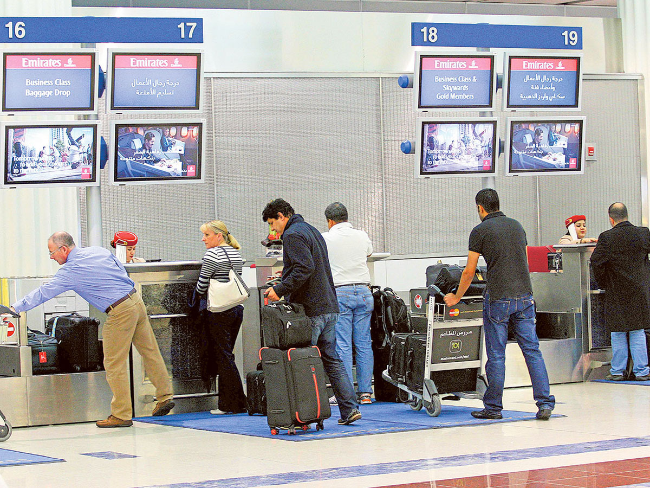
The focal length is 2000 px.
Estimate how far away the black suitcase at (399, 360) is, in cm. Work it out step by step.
Edges: (401, 332), (395, 379)
True size ≈ 34.7 cm
Apparent size = √((401 − 395)² + (379 − 332)²) = 47 px
Depth = focal length × true size / apparent size = 2000 × 34.7 / 47 = 1476.6 cm
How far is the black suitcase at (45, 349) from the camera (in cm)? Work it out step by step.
Edges: (38, 330), (41, 374)
True size ≈ 33.0 cm
Apparent size = √((41 − 38)² + (374 − 330)²) = 44 px
Depth = focal length × true size / apparent size = 2000 × 33.0 / 44 = 1500.0 cm
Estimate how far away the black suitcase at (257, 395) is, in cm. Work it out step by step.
Edges: (255, 370), (257, 414)
True size ≈ 33.2 cm
Apparent size = √((257 − 255)² + (414 − 370)²) = 44 px
Depth = focal length × true size / apparent size = 2000 × 33.2 / 44 = 1509.1 cm
